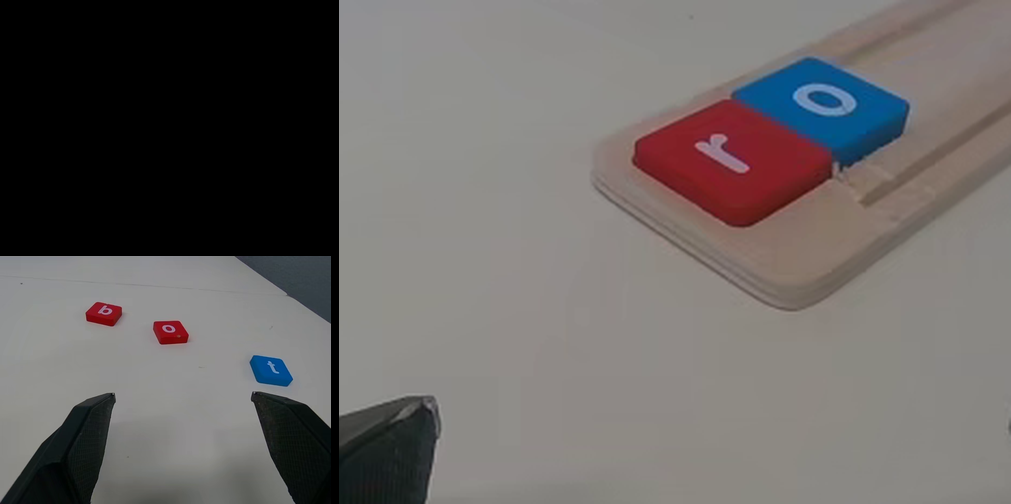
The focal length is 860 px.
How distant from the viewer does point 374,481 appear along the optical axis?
0.08m

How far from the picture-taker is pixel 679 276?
182 millimetres

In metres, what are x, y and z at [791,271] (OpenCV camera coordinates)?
(0.024, 0.004, 0.175)

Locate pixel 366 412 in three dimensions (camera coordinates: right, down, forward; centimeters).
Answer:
(-3.5, 1.8, 9.5)

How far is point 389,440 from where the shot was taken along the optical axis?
85 millimetres

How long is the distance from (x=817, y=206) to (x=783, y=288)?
0.03m

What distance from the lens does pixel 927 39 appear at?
25.6 centimetres

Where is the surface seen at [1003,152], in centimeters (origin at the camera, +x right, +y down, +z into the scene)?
(8.1, -2.4, 21.5)

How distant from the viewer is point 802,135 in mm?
202

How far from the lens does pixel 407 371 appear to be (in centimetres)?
15.4

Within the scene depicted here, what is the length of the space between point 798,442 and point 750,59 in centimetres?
13.6

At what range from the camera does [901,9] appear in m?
0.27

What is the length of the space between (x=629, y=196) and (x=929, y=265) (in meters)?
0.07

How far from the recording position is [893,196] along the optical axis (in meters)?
0.20

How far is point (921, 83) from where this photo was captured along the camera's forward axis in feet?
0.77
